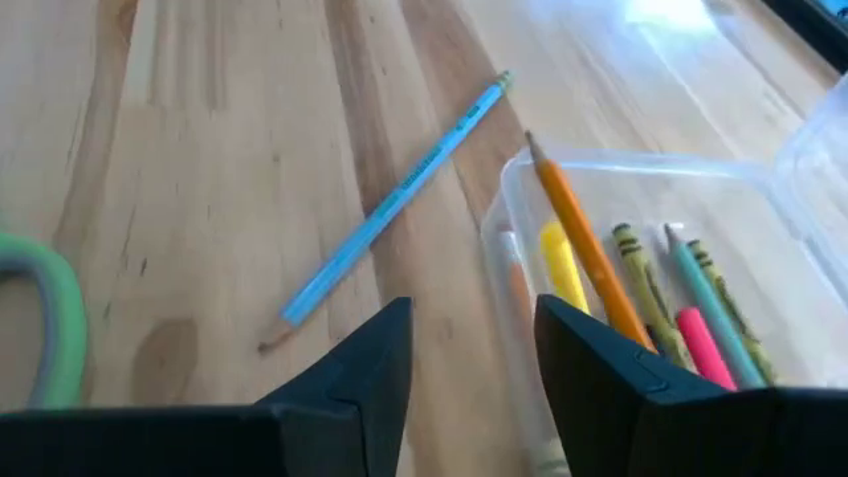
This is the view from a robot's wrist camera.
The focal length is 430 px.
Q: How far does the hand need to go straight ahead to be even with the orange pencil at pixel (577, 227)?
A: 5.4 cm
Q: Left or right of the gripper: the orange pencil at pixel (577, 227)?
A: Right
